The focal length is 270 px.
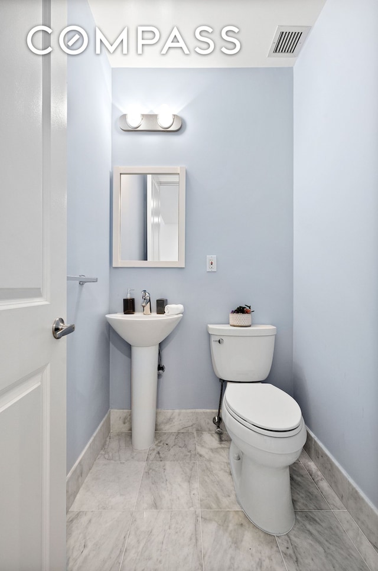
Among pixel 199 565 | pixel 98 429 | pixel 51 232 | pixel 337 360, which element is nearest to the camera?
pixel 51 232

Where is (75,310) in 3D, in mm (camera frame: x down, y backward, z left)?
(119, -1281, 531)

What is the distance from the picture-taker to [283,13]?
1460 mm

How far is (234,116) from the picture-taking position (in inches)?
70.9

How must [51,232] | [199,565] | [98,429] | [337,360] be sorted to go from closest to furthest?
[51,232], [199,565], [337,360], [98,429]

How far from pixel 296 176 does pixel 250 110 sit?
534mm

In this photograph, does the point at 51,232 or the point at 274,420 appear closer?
the point at 51,232

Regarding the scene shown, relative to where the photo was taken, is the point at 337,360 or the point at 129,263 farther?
the point at 129,263

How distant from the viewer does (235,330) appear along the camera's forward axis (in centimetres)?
162

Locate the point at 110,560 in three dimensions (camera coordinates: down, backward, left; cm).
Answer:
(95, -95, 27)

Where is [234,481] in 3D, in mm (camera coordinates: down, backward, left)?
(931, -1297, -217)

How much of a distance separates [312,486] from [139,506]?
0.81m

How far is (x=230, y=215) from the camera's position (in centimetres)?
181

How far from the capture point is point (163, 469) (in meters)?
1.42

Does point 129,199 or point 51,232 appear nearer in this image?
point 51,232

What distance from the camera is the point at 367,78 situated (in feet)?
3.50

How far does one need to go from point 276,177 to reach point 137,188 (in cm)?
92

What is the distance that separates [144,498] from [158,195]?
1.66m

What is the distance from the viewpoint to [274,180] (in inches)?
71.3

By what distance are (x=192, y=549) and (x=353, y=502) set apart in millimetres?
672

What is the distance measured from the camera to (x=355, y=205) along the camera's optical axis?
115 centimetres

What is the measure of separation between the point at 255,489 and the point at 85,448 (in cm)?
82

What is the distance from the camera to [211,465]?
4.75 ft
